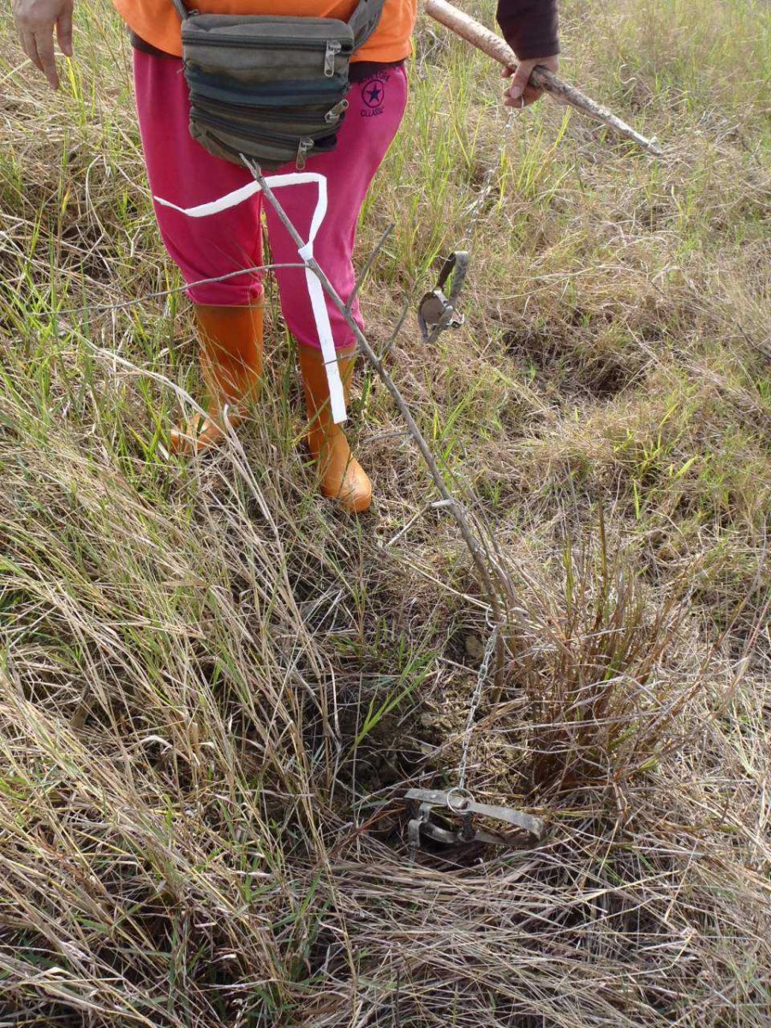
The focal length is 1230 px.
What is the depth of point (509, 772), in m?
1.97
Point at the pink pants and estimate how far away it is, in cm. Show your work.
Pixel: (242, 221)
Endpoints: (144, 151), (354, 230)
Size in the image = sqrt((354 - 144)^2 + (230 - 151)^2) = 224 px
True size ≈ 37.2 cm
Distance = focal length * true size / size in the image = 1230 * 37.2 / 224 = 204.3 cm
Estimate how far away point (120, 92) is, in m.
2.86
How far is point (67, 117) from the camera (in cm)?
272.4
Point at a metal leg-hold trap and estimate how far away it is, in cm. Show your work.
Pixel: (462, 818)
Endpoints: (407, 812), (543, 831)
Size in the image = sqrt((543 - 407)^2 + (831 - 812)^2) = 137 px
True size ≈ 20.4 cm
Distance = focal length * true size / size in the image = 1230 * 20.4 / 137 = 183.2 cm
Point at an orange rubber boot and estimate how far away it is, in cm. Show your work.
Pixel: (332, 433)
Endpoints: (313, 348), (350, 512)
Size in the image = sqrt((350 - 313)^2 + (512 - 348)^2) = 168 px
True size ≈ 32.2 cm
Distance = focal length * true size / size in the image = 1230 * 32.2 / 168 = 235.8 cm
